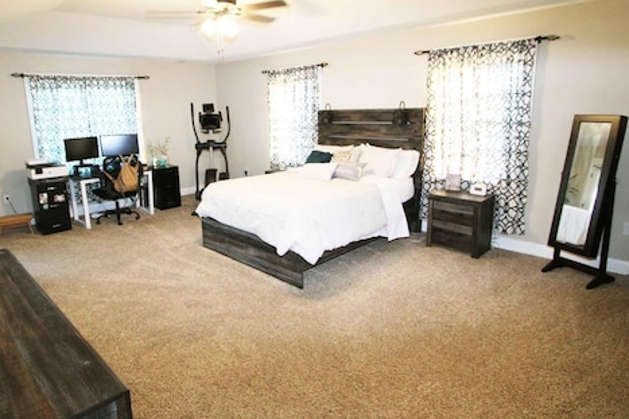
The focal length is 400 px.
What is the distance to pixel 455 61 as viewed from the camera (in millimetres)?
4326

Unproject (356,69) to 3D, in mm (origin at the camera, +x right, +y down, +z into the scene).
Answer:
(519, -1814, 5148)

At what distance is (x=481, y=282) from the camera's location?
3.72 meters

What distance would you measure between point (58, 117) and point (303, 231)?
4.22 metres

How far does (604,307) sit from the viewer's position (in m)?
3.33

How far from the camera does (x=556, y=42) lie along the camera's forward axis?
3.85 metres

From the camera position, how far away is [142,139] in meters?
6.23

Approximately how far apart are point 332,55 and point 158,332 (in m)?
4.11

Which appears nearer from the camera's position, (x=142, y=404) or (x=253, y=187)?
(x=142, y=404)

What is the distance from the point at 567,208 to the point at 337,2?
2973 millimetres

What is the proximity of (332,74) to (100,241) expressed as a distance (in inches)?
145

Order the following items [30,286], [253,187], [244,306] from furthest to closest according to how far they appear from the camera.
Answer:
1. [253,187]
2. [244,306]
3. [30,286]

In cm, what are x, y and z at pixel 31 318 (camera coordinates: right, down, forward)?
(-124, 48, 166)

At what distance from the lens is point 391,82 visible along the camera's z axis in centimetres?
489

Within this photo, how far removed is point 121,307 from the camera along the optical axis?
312 centimetres

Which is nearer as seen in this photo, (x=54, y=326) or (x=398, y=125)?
(x=54, y=326)

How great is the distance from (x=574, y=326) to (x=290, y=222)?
213cm

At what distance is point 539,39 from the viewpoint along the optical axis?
12.6ft

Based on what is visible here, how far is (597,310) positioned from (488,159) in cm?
168

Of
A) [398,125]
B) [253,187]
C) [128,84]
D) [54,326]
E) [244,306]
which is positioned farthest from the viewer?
[128,84]

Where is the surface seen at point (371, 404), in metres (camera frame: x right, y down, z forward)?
(0.28, 1.03, 2.26)

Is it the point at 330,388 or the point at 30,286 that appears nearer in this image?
the point at 30,286

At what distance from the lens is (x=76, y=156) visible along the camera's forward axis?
5234mm
